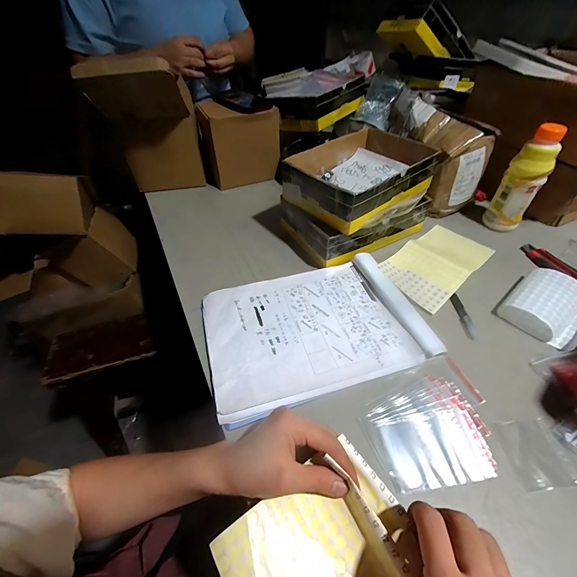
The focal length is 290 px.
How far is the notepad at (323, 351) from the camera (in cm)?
45.4
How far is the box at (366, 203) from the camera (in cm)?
55.2
